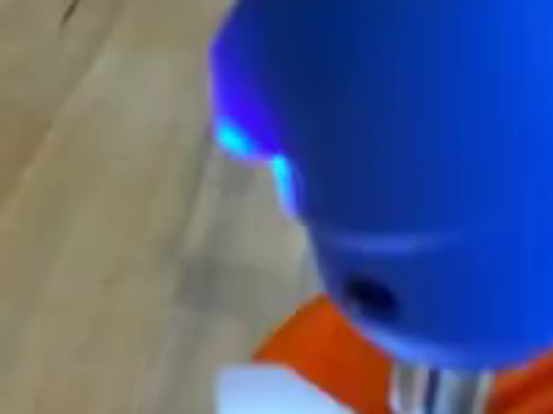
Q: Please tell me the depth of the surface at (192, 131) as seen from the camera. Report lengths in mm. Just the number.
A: 557
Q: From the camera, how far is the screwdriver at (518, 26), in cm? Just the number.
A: 7.8
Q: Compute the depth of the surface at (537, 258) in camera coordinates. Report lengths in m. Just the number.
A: 0.091
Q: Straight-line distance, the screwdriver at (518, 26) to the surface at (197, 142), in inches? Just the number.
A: 18.7
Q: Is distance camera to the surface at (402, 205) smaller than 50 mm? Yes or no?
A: no
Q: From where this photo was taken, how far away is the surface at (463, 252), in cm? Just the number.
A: 9.0
